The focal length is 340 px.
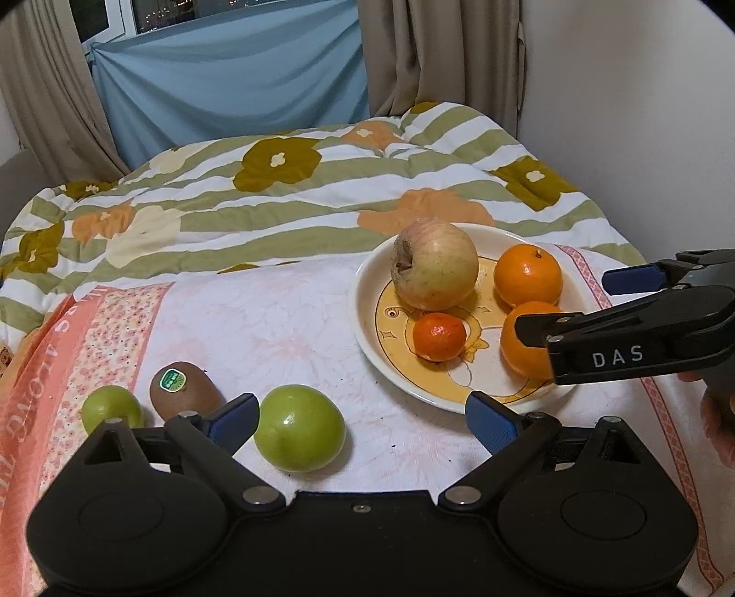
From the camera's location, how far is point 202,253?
2.278 feet

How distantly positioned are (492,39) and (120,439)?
1.524 meters

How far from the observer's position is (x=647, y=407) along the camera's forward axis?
207 millimetres

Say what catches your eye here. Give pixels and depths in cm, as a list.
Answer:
- green apple (300,428): 18.5 cm

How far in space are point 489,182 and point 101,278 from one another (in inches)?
38.91

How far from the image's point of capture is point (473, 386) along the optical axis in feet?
0.774

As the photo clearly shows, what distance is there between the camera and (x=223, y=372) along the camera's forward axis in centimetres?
26.6

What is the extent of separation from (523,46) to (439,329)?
136.5 cm

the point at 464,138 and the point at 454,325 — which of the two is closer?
the point at 454,325

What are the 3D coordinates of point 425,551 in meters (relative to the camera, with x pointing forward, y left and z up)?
(0.047, -0.011, -0.039)

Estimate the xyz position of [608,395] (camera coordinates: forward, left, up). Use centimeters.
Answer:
(22.2, -20.1, -6.2)

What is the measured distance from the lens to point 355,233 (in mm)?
660

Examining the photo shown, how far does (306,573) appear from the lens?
0.138 feet

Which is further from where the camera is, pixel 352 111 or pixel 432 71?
pixel 352 111

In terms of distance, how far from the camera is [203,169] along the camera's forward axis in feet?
3.010

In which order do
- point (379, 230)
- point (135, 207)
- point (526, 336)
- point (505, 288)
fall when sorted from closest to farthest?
1. point (526, 336)
2. point (505, 288)
3. point (379, 230)
4. point (135, 207)

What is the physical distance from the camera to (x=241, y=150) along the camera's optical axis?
918 mm

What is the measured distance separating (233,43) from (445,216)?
1160 mm
